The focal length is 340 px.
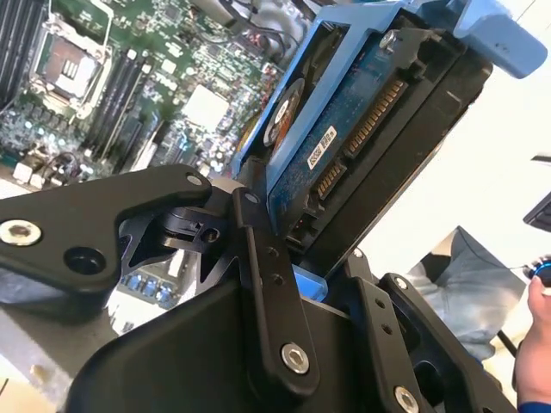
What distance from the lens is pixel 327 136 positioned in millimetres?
110

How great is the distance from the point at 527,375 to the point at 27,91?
1.244 metres

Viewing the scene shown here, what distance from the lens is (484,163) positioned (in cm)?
51.8

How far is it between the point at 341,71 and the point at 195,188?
0.063 metres

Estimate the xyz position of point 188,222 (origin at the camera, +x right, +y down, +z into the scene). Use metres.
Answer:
(-0.026, 0.004, 0.101)

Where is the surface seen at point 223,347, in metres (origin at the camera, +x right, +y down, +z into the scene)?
(-0.010, 0.027, 0.066)

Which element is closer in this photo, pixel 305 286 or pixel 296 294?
pixel 296 294

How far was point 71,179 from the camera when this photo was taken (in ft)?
1.556

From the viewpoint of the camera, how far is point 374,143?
9.5cm

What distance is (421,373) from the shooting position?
0.310ft

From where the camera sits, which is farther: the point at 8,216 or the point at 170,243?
the point at 170,243

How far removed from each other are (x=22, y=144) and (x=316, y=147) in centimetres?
49.2

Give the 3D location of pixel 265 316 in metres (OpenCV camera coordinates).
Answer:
(-0.002, 0.022, 0.068)

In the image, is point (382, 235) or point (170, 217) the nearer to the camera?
point (170, 217)

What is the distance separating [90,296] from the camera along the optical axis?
6.0 cm

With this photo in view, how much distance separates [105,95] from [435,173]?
479mm

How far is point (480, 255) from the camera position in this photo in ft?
2.890

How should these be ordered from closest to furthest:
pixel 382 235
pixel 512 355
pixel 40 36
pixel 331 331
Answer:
pixel 331 331, pixel 40 36, pixel 382 235, pixel 512 355

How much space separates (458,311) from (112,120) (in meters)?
0.979

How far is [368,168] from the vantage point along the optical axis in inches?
3.78

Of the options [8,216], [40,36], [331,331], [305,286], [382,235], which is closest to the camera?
[8,216]

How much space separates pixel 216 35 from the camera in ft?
1.301

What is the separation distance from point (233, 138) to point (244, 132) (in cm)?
1.8
